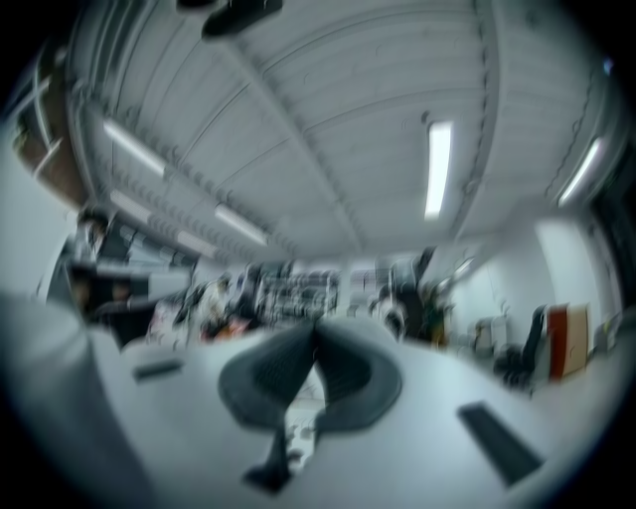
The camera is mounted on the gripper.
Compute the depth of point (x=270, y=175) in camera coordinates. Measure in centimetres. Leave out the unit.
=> 194
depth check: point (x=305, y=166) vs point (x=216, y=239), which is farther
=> point (x=216, y=239)
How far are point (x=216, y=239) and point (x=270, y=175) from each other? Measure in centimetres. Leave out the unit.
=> 312
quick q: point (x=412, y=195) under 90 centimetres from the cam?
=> No
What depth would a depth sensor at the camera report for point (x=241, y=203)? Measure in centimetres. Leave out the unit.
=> 251
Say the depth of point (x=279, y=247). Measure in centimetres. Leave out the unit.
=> 370
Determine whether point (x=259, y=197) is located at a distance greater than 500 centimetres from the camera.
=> No
